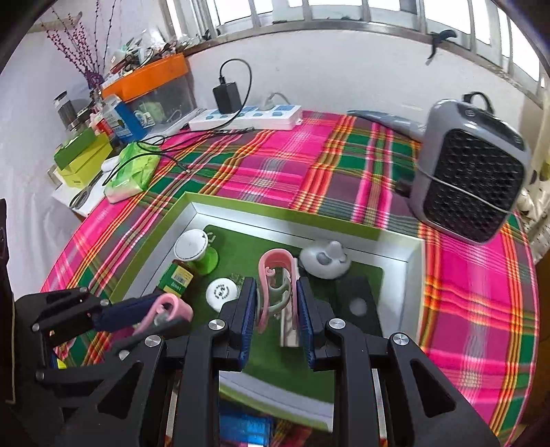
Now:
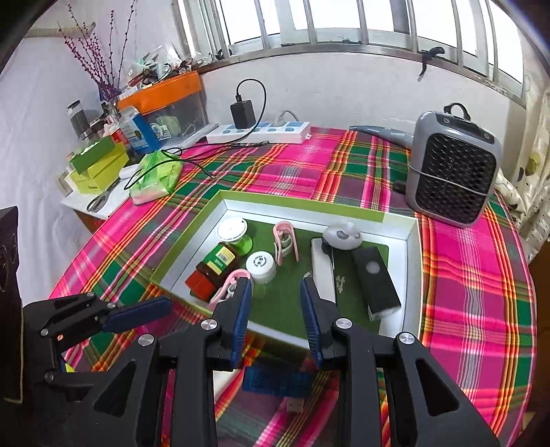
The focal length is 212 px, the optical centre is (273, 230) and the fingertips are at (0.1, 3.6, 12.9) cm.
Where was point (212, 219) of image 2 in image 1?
[179, 224]
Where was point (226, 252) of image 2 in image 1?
[183, 272]
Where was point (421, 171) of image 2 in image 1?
[433, 176]
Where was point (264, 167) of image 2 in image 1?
[244, 160]
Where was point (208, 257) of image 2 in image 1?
[164, 280]
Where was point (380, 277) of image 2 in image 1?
[366, 322]
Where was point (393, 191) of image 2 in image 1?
[394, 192]
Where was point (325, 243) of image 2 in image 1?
[301, 268]
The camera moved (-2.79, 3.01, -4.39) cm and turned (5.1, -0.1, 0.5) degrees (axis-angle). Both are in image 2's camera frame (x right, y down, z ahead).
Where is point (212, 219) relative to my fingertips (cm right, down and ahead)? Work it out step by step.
In image 1: (179, 224)
Lens distortion: too large to triangulate
Depth by eye ~ 26.1 cm
Right of the camera ~ -7.8 cm
Down from the camera ~ -1.5 cm
From the fingertips = (right, down, depth) - fingertips = (-7.8, -1.5, 26.1) - (0.1, 3.6, 12.9) = (-7.9, -5.1, 13.2) cm
If I closed now, would that point be between the fingertips? no
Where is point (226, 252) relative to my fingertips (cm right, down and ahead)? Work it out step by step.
In image 1: (183, 272)
Lens distortion: too large to triangulate
Depth by eye ~ 19.6 cm
Right of the camera = (x - centre x) * depth / focal length = (226 - 273) * 19.6 / 212 = -4.3 cm
Down from the camera = (y - centre y) * depth / focal length = (252 - 230) * 19.6 / 212 = 2.0 cm
From the fingertips = (right, down, depth) - fingertips = (-4.3, 2.0, 19.6) - (0.1, 3.6, 12.9) = (-4.4, -1.6, 6.7) cm
If I closed now, would that point be between the fingertips? no
